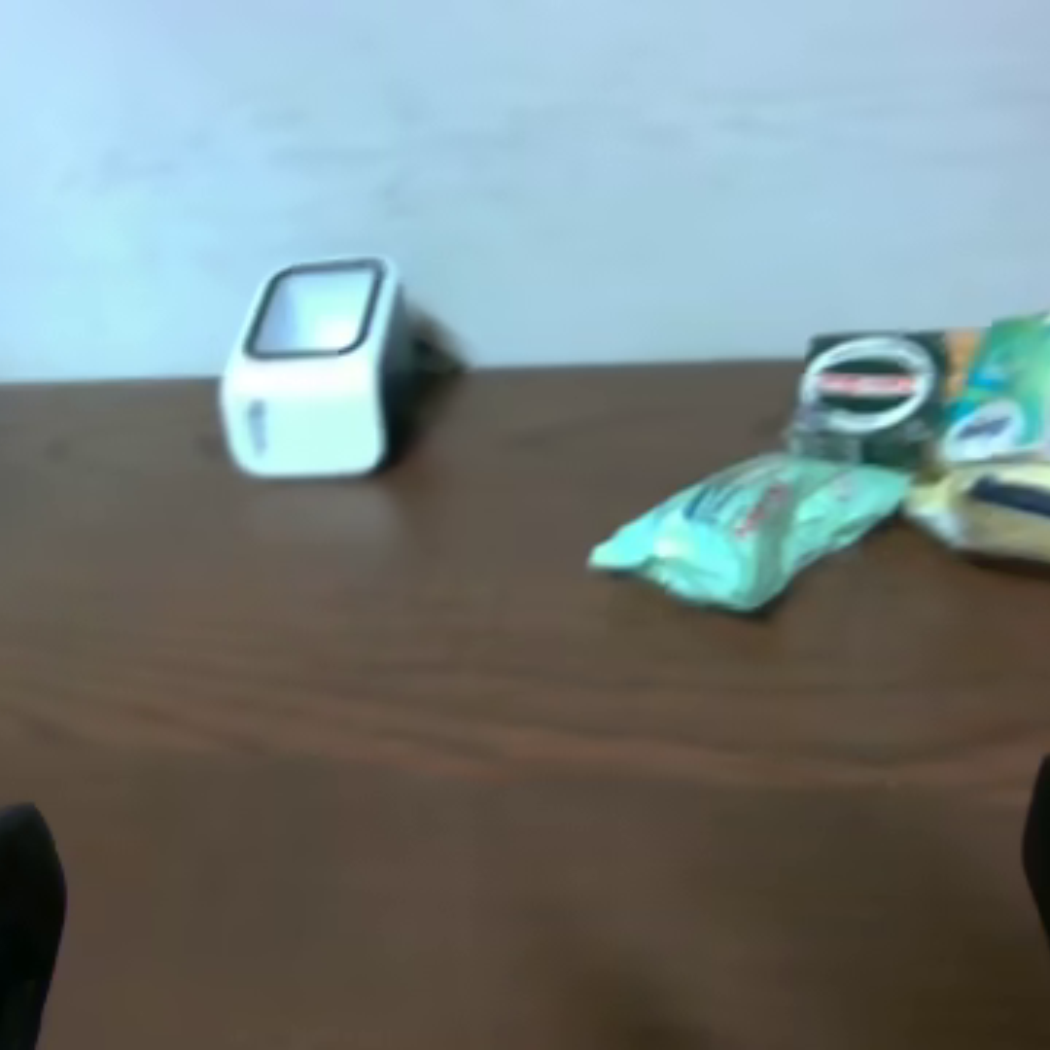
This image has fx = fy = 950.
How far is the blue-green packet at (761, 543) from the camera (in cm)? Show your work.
Physical size ≈ 5.2 cm
Edge pixels: (719, 474), (786, 584)
Apparent size = √((786 - 719)² + (584 - 474)²) = 129 px
Depth = focal length · physical size / apparent size = 950 · 5.2 / 129 = 38.3 cm
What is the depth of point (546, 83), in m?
0.527
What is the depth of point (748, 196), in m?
0.538
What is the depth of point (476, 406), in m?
0.580
